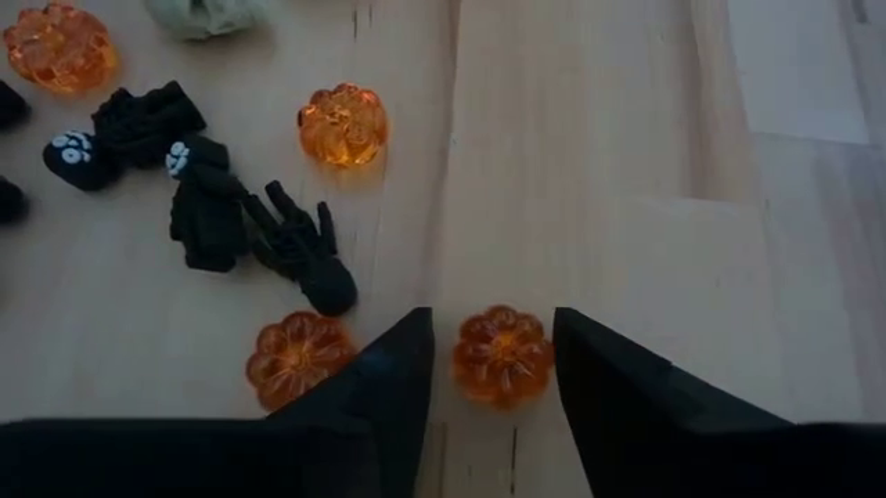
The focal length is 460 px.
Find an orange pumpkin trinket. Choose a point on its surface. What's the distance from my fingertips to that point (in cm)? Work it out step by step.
Where the fingertips would meet: pixel (487, 328), depth: about 10.9 cm
Orange pumpkin trinket: pixel (503, 358), depth: about 10.4 cm
Forward = object depth - fingertip depth = 10.4 - 10.9 = -0.5 cm
Right of the fingertips: about 0.3 cm
Down from the fingertips: about 0.6 cm
Total distance = sqrt(forward^2 + right^2 + down^2) = sqrt((-0.5)^2 + 0.3^2 + 0.6^2) = 0.8 cm
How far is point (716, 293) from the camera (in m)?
0.123
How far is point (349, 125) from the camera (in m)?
0.118
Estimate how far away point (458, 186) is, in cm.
12.3
